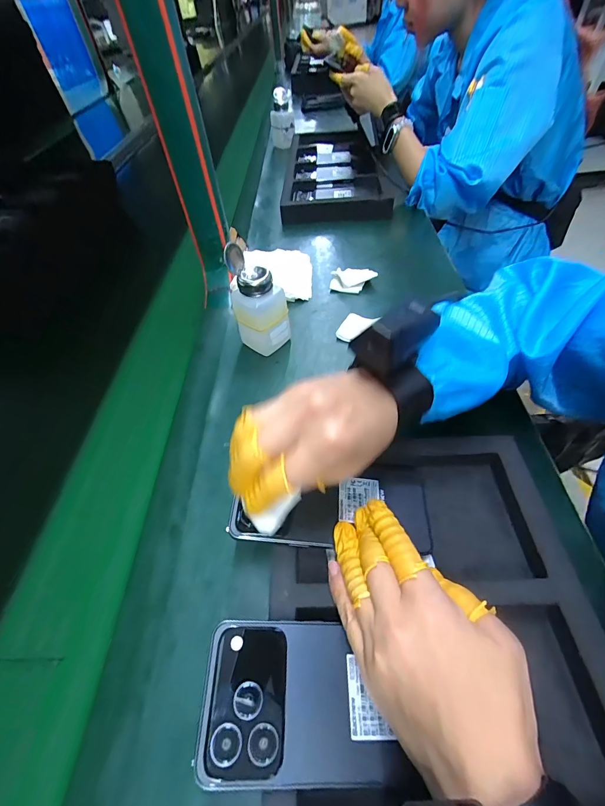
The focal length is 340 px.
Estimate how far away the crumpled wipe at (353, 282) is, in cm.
52.7
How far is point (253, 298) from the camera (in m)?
0.390
